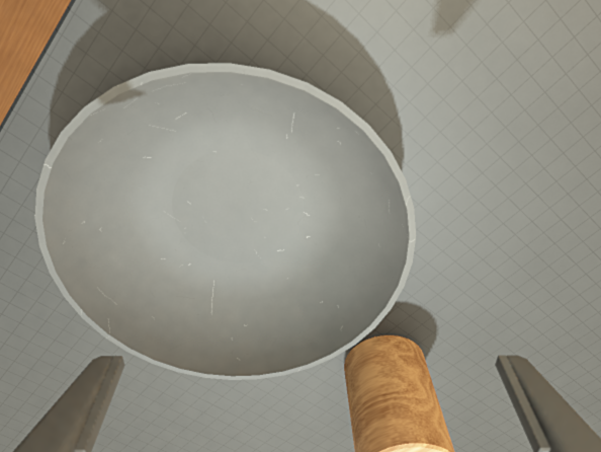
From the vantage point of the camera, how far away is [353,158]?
0.216m

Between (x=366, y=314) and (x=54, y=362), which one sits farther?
(x=54, y=362)

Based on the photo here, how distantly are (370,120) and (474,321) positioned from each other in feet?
0.502

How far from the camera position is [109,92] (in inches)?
6.90

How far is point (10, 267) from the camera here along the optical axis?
0.882 feet

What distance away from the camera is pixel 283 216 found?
0.251 metres

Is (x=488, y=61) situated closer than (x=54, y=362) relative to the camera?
Yes

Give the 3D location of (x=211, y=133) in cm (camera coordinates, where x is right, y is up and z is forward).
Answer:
(-4.2, 4.4, 22.5)

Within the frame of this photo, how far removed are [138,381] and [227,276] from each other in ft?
0.377

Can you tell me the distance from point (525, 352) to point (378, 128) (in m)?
0.193

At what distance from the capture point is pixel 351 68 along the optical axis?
0.708 ft

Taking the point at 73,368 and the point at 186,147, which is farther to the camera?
the point at 73,368

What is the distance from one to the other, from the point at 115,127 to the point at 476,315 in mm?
233

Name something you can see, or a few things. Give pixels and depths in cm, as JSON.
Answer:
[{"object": "bowl", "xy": [225, 221], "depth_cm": 25.2}, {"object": "cylinder", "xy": [396, 410], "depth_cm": 25.5}]

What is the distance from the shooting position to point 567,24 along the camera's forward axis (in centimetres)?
20.8

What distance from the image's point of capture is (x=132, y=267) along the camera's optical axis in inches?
9.86

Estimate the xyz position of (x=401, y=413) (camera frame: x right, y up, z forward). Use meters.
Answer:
(0.054, -0.101, 0.253)

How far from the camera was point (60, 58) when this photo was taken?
0.211m
